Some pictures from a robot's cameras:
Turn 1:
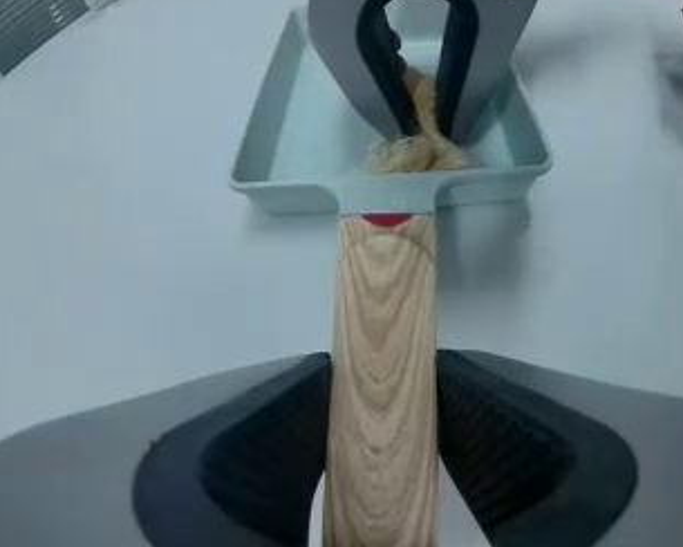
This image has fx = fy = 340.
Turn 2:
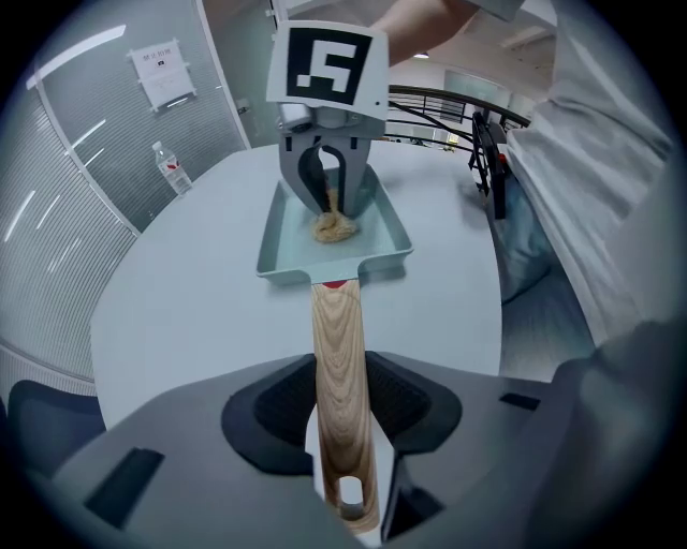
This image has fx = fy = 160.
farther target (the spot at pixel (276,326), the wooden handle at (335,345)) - the spot at pixel (276,326)
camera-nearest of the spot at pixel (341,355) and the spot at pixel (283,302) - the spot at pixel (341,355)
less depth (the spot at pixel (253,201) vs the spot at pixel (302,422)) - the spot at pixel (302,422)
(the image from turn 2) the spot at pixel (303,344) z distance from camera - 0.143 m
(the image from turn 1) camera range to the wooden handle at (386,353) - 0.107 m
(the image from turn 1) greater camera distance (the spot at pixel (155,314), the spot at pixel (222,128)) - the spot at pixel (222,128)
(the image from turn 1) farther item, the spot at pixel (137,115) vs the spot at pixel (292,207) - the spot at pixel (137,115)
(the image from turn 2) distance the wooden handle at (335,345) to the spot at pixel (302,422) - 0.052 m
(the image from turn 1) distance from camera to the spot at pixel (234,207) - 0.199 m
